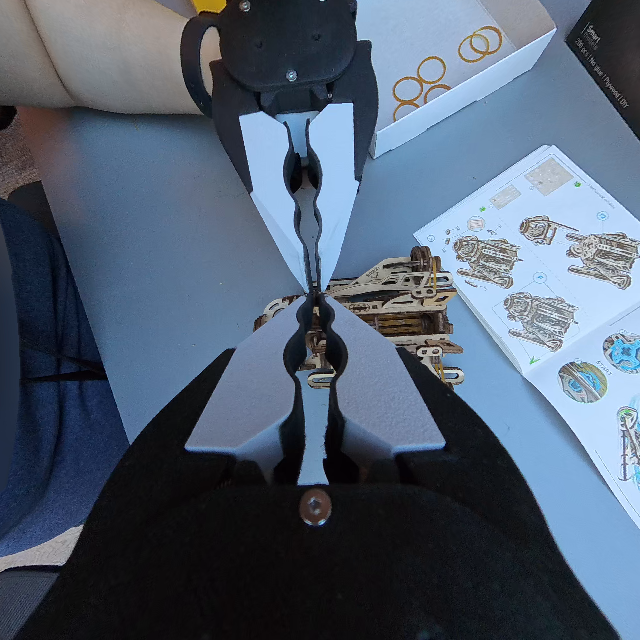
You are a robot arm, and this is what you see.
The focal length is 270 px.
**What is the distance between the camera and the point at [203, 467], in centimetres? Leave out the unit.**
6

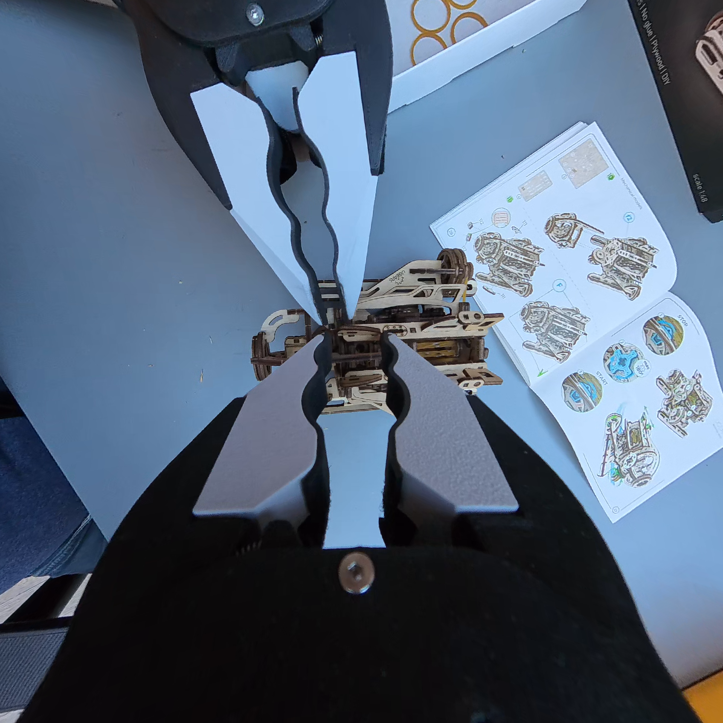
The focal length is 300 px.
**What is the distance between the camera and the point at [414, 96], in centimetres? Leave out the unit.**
22

